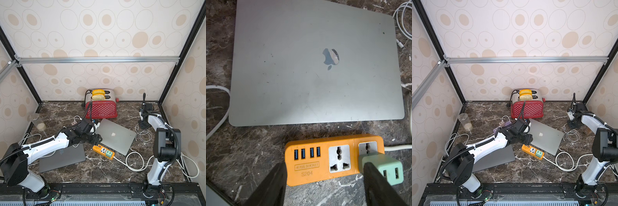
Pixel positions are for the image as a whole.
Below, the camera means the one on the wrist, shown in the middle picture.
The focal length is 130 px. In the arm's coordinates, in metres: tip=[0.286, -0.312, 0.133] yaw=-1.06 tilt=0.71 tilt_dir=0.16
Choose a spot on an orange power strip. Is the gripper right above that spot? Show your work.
Orange power strip: at (320, 143)
Spot straight below the gripper: (304, 147)
Gap right in the picture ≈ 0.023 m
Gap up in the picture ≈ 0.004 m
Picture right, in the arm's axes = (cos(yaw), sin(yaw)) = (cos(-1.06), sin(-1.06)) = (0.489, -0.872)
Picture up, in the arm's axes = (-sin(yaw), cos(yaw)) = (0.872, 0.489)
Move = gap right * picture right + gap up * picture up = 0.023 * (0.489, -0.872) + 0.004 * (0.872, 0.489) = (0.015, -0.018) m
Goal = tip + move = (0.286, -0.312) + (0.015, -0.018) = (0.301, -0.330) m
Length of the move = sqrt(0.015^2 + (-0.018)^2) = 0.023 m
Lined up (within 0.02 m)? 0.023 >= 0.02, so no
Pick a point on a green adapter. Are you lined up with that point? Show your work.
Green adapter: at (387, 169)
Spot straight below the gripper: (304, 147)
Gap right in the picture ≈ 0.097 m
Gap up in the picture ≈ -0.022 m
Picture right, in the arm's axes = (cos(yaw), sin(yaw)) = (cos(-1.06), sin(-1.06)) = (0.489, -0.872)
Picture up, in the arm's axes = (-sin(yaw), cos(yaw)) = (0.872, 0.489)
Move = gap right * picture right + gap up * picture up = 0.097 * (0.489, -0.872) + (-0.022) * (0.872, 0.489) = (0.028, -0.095) m
Goal = tip + move = (0.286, -0.312) + (0.028, -0.095) = (0.314, -0.407) m
Length of the move = sqrt(0.028^2 + (-0.095)^2) = 0.099 m
Lined up (within 0.02 m)? 0.099 >= 0.02, so no
